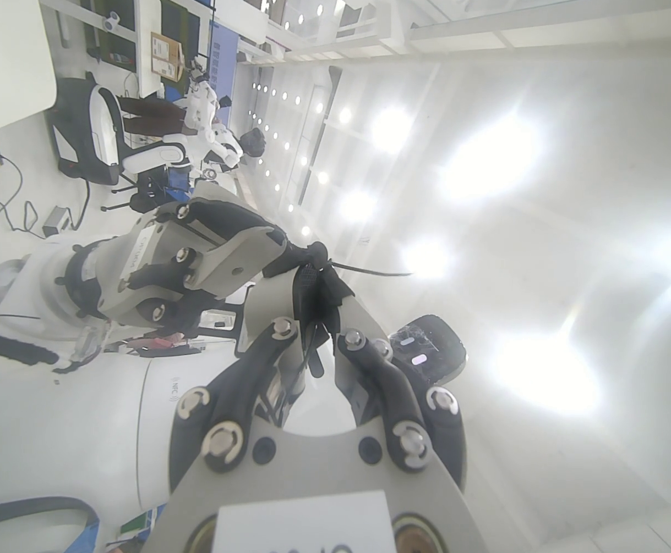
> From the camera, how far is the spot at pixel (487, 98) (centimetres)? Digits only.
257
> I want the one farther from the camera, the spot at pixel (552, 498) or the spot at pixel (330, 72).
spot at pixel (330, 72)
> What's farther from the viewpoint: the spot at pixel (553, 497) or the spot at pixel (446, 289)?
spot at pixel (446, 289)
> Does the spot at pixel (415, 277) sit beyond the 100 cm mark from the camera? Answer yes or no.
yes
